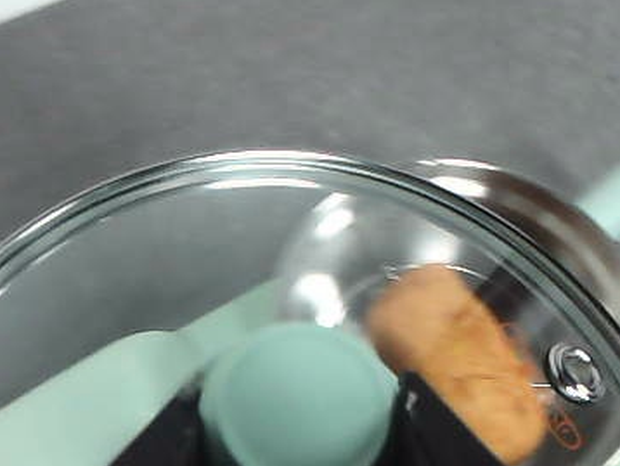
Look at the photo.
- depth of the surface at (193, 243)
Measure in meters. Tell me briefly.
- Roughly 0.179 metres from the viewpoint.
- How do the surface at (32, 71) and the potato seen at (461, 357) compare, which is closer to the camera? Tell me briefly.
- The potato seen at (461, 357), I think.
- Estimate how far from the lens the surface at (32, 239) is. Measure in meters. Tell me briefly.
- The depth is 0.164 metres.
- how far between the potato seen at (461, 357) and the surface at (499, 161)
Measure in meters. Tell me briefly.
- Best guess: 0.381 metres.
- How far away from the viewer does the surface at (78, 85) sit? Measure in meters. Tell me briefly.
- Roughly 0.553 metres from the viewpoint.
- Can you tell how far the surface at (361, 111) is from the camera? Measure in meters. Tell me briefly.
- Depth: 0.555 metres.
